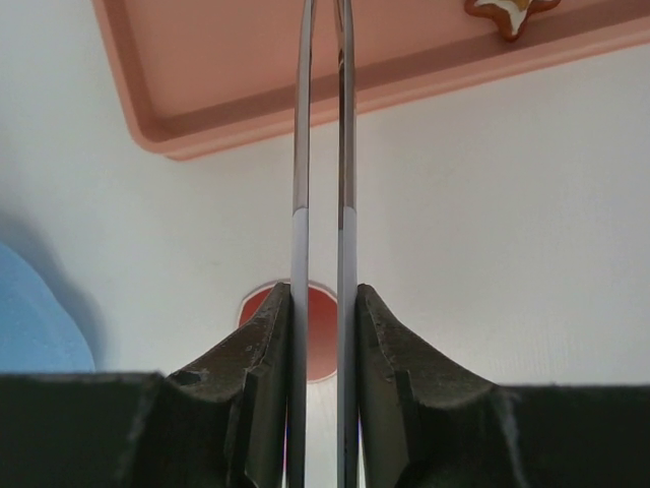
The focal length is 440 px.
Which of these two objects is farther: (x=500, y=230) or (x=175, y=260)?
(x=175, y=260)

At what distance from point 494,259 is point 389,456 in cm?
25.4

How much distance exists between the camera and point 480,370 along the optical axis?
0.320 meters

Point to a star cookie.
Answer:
(508, 11)

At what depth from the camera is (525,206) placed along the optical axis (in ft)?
0.958

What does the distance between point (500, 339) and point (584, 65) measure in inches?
7.43

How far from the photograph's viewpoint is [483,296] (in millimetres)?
308

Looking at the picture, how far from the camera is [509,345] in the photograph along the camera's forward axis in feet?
1.029

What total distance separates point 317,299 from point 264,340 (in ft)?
0.750

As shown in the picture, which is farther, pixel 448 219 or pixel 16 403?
pixel 448 219

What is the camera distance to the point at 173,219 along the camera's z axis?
32.3 cm

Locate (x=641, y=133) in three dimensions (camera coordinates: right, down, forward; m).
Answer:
(0.202, -0.070, 0.274)

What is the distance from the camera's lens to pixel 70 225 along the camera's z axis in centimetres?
33.3

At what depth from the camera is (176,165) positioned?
1.031ft

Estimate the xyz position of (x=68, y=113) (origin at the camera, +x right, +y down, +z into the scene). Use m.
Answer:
(-0.185, -0.094, 0.315)

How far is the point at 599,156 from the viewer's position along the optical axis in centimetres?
28.0

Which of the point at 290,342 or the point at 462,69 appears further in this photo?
the point at 462,69

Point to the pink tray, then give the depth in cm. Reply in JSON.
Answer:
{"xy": [233, 71], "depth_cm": 28.0}

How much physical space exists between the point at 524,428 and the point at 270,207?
28.8cm
